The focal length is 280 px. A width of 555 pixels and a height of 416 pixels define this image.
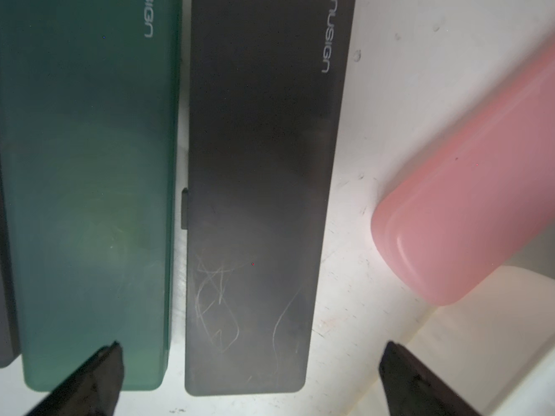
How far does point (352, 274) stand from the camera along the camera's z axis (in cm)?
18.5

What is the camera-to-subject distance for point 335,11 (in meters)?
0.119

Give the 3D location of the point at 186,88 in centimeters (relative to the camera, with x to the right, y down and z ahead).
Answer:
(-4.6, -5.6, 13.6)

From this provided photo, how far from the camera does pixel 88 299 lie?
0.419 feet

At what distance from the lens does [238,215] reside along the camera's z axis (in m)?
0.135

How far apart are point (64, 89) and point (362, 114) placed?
142mm

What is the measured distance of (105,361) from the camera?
81mm

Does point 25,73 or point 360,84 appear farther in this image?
point 360,84

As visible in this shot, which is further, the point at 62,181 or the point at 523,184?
the point at 523,184

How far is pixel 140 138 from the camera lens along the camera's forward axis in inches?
4.51

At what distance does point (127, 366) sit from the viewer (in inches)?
5.58

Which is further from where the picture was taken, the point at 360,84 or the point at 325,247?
the point at 325,247

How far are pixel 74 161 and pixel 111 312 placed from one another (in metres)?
0.070

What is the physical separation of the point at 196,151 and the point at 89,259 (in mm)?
68

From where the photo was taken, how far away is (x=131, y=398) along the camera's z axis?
0.582 ft

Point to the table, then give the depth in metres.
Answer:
(399, 105), 0.162 metres

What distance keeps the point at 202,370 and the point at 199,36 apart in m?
0.154

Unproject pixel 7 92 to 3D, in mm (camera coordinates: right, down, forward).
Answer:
(-106, -42, 99)
